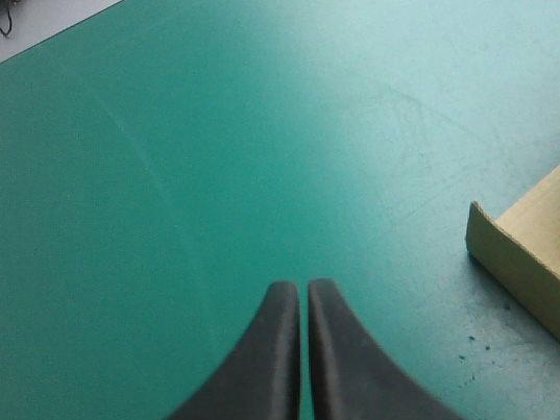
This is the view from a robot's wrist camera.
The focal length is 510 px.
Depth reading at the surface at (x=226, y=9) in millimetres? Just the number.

463

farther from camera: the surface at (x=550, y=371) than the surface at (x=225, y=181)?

No.

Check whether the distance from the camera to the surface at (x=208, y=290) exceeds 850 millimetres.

No.

